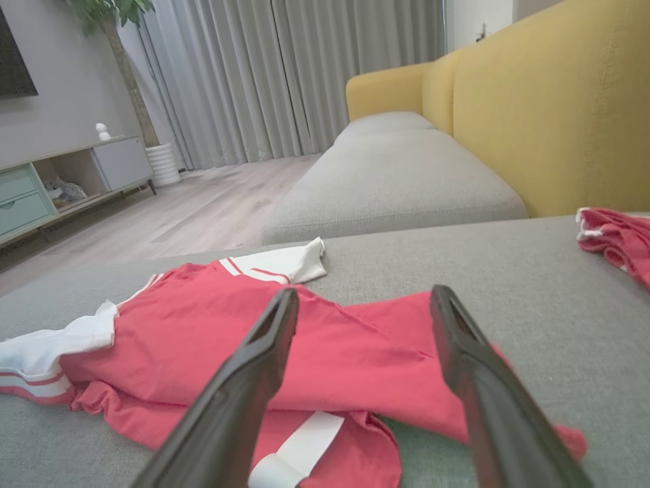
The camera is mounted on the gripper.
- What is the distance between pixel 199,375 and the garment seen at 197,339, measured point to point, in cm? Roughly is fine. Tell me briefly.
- Close to 4 cm.
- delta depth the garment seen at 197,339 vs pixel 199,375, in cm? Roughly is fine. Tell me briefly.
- Something like 4 cm.
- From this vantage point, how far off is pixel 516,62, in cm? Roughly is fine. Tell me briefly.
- It's about 71 cm away.
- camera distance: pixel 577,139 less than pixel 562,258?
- nope
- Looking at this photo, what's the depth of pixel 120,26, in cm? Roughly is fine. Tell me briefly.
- 305 cm or so.
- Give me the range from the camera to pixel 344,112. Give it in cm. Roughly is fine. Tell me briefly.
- Maybe 354 cm.
